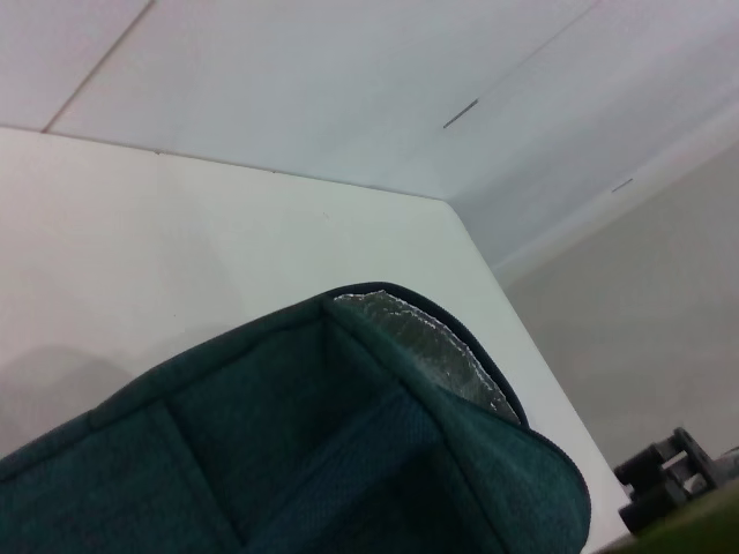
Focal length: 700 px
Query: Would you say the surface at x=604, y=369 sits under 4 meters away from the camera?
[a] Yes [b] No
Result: [a] Yes
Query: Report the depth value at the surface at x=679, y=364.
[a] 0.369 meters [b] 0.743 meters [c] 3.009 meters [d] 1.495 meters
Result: [d] 1.495 meters
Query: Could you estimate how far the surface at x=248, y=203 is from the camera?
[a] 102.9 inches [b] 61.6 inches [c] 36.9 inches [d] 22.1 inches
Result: [d] 22.1 inches
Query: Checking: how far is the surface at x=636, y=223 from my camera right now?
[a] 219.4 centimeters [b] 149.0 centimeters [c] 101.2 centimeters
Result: [b] 149.0 centimeters
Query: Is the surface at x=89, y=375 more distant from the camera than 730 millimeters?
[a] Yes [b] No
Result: [b] No
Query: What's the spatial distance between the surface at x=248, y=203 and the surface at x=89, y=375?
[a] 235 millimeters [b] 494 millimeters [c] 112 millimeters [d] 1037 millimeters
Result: [a] 235 millimeters
